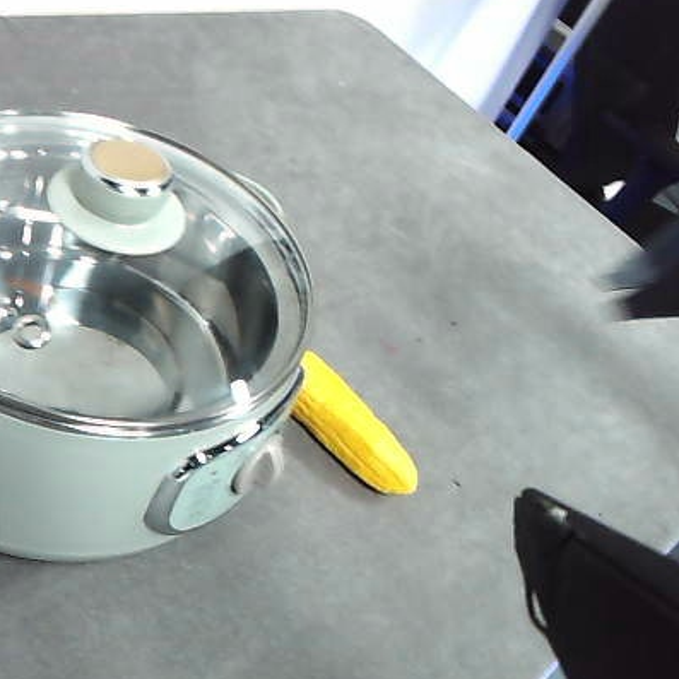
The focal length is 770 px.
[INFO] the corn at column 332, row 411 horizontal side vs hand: right
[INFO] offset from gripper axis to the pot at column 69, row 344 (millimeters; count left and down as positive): [+125, +100]
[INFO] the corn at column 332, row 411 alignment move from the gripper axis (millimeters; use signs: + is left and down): [-54, +148]
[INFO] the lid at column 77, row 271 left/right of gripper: left
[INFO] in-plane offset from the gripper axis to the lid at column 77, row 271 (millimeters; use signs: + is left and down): [+118, +52]
